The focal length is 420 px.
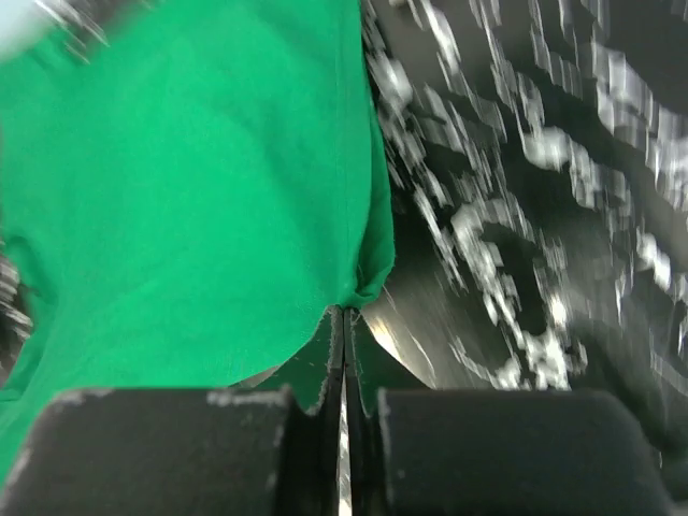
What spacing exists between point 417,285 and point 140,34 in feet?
1.365

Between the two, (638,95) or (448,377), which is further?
(448,377)

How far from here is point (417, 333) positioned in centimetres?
36.1

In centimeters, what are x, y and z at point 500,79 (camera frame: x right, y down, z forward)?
(11.9, -14.4, 32.8)

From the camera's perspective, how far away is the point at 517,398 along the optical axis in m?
0.034

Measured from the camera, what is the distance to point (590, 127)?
30.3cm

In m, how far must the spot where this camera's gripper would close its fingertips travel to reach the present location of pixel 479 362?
0.229

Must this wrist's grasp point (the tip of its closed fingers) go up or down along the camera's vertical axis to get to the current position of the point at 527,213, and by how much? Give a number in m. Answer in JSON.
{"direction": "up", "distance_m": 0.057}

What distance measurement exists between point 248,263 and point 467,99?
9.59 inches

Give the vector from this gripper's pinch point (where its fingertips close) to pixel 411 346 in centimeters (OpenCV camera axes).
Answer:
(5.6, 5.3, 21.5)

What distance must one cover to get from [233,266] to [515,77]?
29.7cm

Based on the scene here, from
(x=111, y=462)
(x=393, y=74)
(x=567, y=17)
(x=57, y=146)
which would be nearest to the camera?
(x=111, y=462)

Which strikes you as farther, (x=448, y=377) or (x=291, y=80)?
(x=291, y=80)

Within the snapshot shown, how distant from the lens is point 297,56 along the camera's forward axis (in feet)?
1.268

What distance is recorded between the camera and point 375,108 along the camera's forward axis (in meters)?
0.370

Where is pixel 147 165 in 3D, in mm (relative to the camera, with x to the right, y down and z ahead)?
(-222, -108, 463)

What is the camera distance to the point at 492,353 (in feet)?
1.103

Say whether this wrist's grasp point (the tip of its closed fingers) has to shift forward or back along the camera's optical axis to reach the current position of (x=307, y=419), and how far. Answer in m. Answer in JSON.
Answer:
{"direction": "back", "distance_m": 0.106}

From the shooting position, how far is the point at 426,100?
1.155 feet

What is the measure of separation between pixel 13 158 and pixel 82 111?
134 mm

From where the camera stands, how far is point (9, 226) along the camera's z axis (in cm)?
55.6

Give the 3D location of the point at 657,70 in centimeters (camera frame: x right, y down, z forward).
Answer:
(21.2, -13.2, 28.6)

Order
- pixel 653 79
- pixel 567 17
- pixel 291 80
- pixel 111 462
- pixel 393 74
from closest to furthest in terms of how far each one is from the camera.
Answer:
pixel 111 462
pixel 653 79
pixel 567 17
pixel 393 74
pixel 291 80

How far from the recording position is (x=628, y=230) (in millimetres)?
296

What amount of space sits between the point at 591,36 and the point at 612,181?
0.350 ft

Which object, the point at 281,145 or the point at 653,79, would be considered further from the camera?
the point at 281,145

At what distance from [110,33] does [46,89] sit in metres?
0.117
